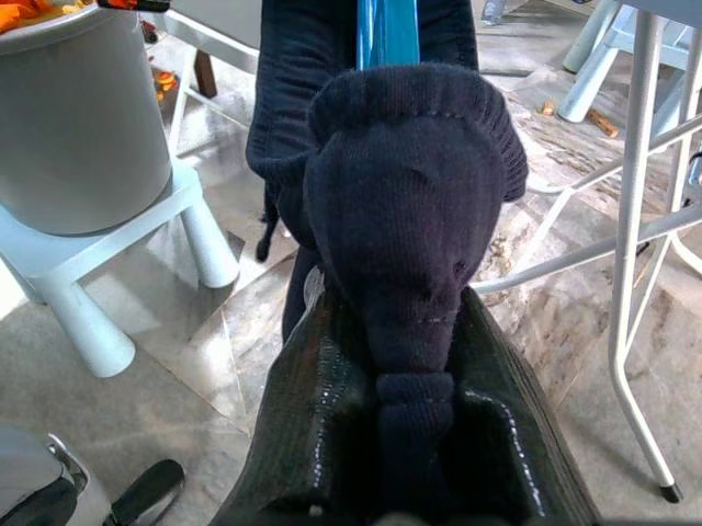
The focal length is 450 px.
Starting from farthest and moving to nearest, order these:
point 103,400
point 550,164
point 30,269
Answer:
point 550,164 → point 103,400 → point 30,269

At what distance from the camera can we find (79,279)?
2.302 feet

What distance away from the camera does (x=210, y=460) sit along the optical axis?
753mm

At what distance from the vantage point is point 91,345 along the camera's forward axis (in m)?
0.75

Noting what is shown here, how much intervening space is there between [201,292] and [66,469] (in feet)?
1.74

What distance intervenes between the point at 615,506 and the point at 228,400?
0.69 meters

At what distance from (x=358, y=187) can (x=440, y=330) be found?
0.02 m

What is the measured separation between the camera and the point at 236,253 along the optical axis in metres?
1.02

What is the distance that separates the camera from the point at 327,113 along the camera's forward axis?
0.215 ft

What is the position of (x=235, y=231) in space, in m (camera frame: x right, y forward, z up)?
(-0.272, 1.058, 0.067)

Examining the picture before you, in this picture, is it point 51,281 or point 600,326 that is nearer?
point 51,281

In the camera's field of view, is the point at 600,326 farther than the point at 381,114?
Yes

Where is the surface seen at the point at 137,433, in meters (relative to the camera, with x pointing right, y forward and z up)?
(-0.368, 0.771, -0.301)

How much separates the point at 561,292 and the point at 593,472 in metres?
0.38

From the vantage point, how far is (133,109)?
1.967ft

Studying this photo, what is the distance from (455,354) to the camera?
6.4cm

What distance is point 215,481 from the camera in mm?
734

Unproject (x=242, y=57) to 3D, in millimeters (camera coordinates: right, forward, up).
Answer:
(-184, 762, 348)

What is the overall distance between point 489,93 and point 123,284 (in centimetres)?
101.5

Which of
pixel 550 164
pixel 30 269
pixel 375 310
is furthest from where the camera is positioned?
pixel 550 164

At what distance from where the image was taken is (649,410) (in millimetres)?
859

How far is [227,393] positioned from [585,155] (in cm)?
119.4

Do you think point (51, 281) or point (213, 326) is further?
point (213, 326)
